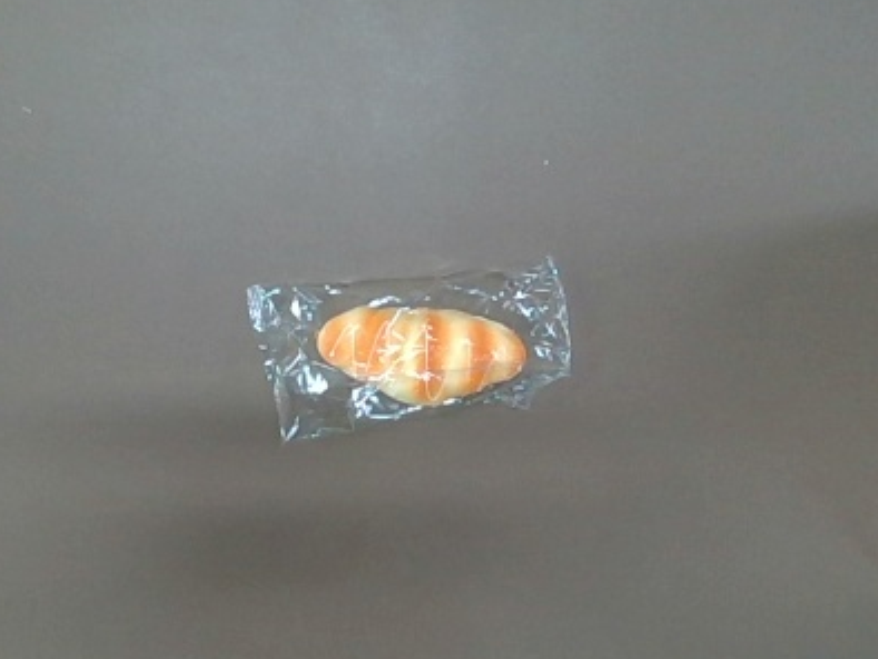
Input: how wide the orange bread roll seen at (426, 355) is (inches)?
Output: 2.3 inches
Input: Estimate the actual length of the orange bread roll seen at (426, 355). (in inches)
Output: 4.9 inches
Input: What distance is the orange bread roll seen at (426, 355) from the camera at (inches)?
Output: 20.4 inches
